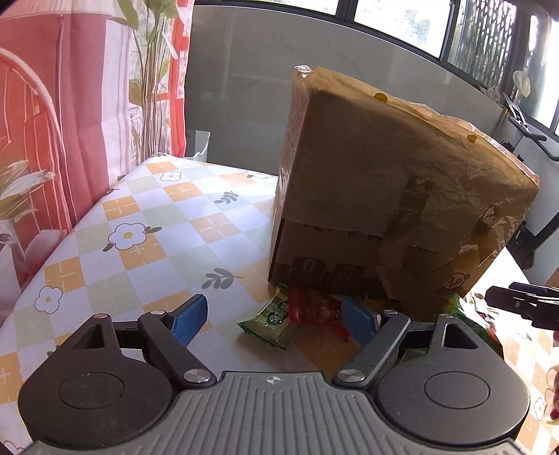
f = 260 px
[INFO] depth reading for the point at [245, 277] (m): 0.30
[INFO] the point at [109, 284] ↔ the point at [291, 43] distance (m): 1.37
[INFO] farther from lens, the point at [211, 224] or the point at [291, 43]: point at [291, 43]
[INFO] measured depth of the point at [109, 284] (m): 0.25
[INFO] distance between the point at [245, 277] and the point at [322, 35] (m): 1.36
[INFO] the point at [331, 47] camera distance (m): 1.09
